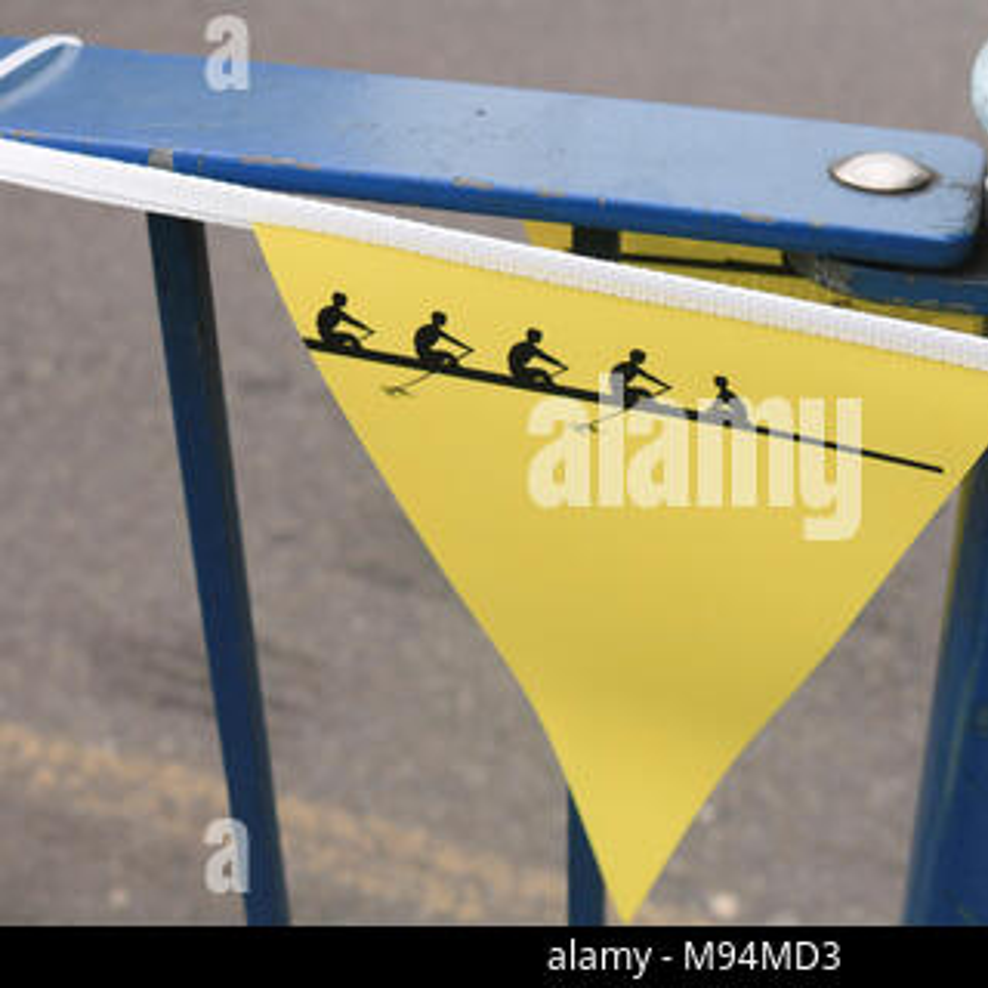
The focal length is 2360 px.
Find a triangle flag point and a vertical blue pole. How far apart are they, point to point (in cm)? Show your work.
Triangle flag point: pixel (634, 498), depth ≈ 61.8 cm
Vertical blue pole: pixel (217, 551), depth ≈ 67.9 cm
Gap across the image ≈ 12.3 cm
Depth gap = 67.9 - 61.8 = 6.1 cm
Straight-line distance = √(gap across the image² + depth gap²) = √(12.3² + 6.1²) = 13.7 cm
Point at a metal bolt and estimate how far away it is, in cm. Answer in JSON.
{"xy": [881, 171], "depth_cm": 61.1}
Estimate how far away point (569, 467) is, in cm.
61.7
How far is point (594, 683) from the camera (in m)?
0.656
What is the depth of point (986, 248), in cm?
61.1
